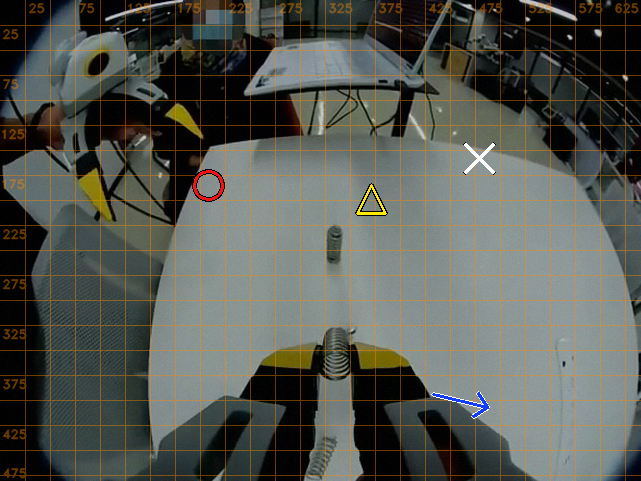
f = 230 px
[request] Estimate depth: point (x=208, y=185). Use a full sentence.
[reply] Point (x=208, y=185) has a depth from the camera of 35.0 cm.
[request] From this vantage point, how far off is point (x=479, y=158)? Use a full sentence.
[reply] From the lens, point (x=479, y=158) is about 40.4 cm away.
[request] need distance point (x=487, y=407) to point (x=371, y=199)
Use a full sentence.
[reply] The distance from point (x=487, y=407) to point (x=371, y=199) is 32.0 cm.
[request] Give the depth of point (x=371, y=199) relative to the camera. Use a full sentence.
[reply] From the lens, point (x=371, y=199) is about 32.5 cm away.
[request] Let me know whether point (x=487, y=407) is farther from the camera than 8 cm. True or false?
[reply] True.
